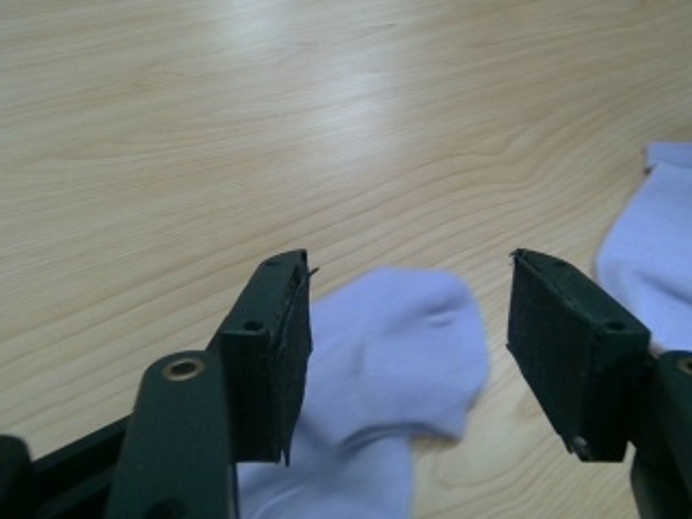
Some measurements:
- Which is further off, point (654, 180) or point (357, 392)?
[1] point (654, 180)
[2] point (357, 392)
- [1] point (654, 180)
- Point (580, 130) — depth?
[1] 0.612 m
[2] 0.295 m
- [2] 0.295 m
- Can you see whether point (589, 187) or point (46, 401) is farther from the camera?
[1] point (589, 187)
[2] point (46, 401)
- [1] point (589, 187)
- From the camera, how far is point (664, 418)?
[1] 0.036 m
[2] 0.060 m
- [2] 0.060 m
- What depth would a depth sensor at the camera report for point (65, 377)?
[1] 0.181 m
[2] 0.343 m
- [1] 0.181 m
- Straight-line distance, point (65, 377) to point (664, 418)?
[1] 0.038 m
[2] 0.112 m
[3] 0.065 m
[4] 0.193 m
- [4] 0.193 m
